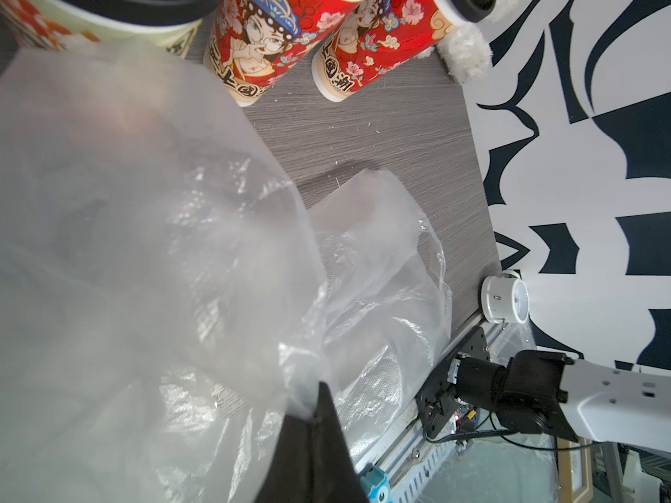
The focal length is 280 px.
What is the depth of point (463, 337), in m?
0.474
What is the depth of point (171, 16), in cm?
11.7
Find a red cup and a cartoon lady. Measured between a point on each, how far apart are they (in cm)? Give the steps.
Red cup: at (388, 30), depth ≈ 24.9 cm
Cartoon lady: at (270, 28), depth ≈ 18.8 cm
Difference across the image ≈ 10.5 cm
Depth difference = 24.9 - 18.8 = 6.1 cm
Distance = sqrt(difference across the image^2 + depth difference^2) = sqrt(10.5^2 + 6.1^2) = 12.1 cm
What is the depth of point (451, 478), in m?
0.422
